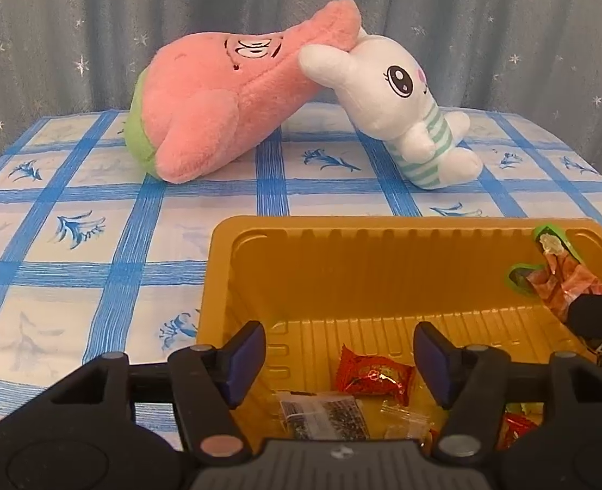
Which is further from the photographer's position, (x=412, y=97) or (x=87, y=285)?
(x=412, y=97)

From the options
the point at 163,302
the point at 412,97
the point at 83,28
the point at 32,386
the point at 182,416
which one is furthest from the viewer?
the point at 83,28

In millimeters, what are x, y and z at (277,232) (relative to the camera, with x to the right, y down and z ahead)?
(-13, -7, 226)

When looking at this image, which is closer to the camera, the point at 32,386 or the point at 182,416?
the point at 182,416

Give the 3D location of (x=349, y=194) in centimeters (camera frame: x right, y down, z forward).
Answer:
(4.4, -4.7, 37.3)

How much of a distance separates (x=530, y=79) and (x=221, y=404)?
0.75m

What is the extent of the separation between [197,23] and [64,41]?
205mm

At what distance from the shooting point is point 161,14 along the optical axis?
0.49m

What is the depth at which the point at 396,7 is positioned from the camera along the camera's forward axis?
1.647 ft

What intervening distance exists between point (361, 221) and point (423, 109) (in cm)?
16.3

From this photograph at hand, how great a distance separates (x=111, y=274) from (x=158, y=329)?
0.223 ft

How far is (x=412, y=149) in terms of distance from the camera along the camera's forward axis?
1.099 ft

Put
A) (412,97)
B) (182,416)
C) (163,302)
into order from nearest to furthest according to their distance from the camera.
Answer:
1. (182,416)
2. (163,302)
3. (412,97)

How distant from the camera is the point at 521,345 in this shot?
0.24 m

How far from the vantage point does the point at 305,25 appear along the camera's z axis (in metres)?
0.32

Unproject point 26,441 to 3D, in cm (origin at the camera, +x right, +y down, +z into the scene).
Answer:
(-5.0, 3.5, 5.5)

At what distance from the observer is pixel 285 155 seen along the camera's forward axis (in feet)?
1.39

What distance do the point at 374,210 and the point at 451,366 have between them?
0.27 meters

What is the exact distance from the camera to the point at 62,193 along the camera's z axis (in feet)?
1.17

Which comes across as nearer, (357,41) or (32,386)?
(32,386)

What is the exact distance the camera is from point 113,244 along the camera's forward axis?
30.7 cm

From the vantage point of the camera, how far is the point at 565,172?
435 mm

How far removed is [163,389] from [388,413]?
149 millimetres
